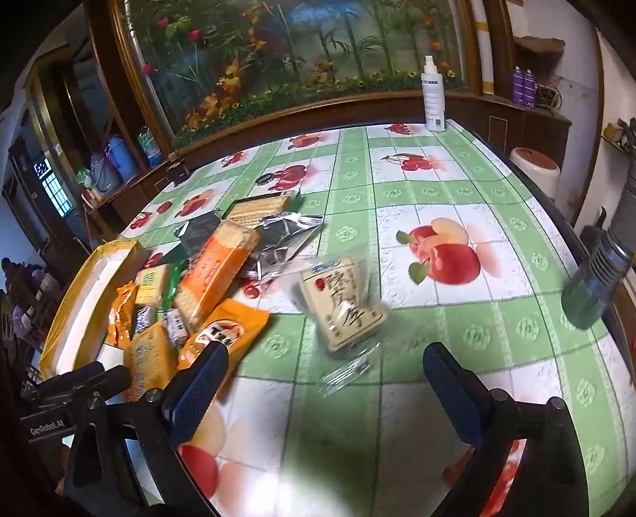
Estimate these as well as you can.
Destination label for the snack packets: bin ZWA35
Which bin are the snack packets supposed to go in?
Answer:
The snack packets should go in bin ZWA35.
the surface at [450, 220] vs the surface at [469, 413], which is further away
Tell me briefly.
Answer:
My answer is the surface at [450, 220].
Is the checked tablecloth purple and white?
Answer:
No, it's green and white
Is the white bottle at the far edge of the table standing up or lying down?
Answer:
Standing up
Estimate the distance from the camera to the white spray bottle at [433, 96]. Roughly is fine. Tell me briefly.
Answer:
Estimated at 346 millimetres.
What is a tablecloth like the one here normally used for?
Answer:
Covering and protecting a table
